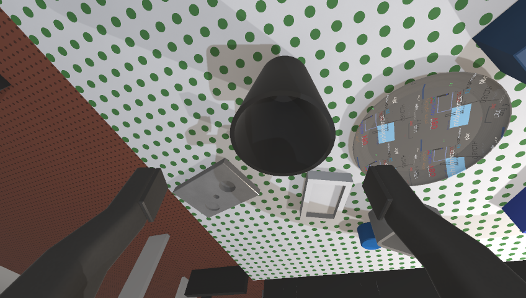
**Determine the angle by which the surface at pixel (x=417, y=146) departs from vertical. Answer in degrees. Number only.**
90

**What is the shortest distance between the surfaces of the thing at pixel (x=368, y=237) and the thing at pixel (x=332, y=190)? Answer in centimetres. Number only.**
5

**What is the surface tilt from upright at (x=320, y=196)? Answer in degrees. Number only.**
90

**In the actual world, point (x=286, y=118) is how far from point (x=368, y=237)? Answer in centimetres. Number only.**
23

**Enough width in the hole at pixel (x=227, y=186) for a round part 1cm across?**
Yes

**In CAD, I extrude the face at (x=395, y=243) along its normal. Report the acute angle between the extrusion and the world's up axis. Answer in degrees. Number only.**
90

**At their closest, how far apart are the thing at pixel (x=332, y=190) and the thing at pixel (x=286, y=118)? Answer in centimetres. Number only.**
10

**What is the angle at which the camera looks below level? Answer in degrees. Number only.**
51

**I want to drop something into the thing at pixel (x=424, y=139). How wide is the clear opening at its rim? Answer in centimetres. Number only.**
14

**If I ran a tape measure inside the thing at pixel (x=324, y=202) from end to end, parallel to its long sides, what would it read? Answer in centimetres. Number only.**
7

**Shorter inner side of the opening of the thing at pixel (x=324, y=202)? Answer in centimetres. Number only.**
4

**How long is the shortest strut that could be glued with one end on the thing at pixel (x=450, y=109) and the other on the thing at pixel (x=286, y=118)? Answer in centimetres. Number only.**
6

